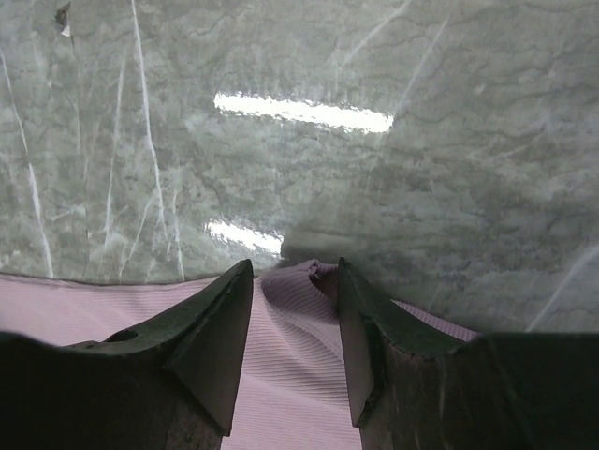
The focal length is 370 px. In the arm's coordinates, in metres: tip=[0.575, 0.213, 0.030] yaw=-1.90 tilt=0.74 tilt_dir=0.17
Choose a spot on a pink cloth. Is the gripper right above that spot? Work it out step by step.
Pink cloth: at (292, 407)
Where the gripper would land: (300, 264)
Offset right in the image ≈ -0.010 m
Offset up in the image ≈ -0.080 m
Image right, in the arm's axes = (cos(yaw), sin(yaw)) = (cos(-1.90), sin(-1.90)) = (-0.323, -0.946)
Image up, in the arm's axes = (-sin(yaw), cos(yaw)) = (0.946, -0.323)
Move = offset right · image right + offset up · image up = -0.010 · (-0.323, -0.946) + (-0.080) · (0.946, -0.323) = (-0.072, 0.035) m
New position = tip + move = (0.575, 0.213) + (-0.072, 0.035) = (0.503, 0.248) m
Distance to move = √((-0.072)² + 0.035²) = 0.080 m
Lined up (within 0.02 m)? 0.080 ≥ 0.02, so no
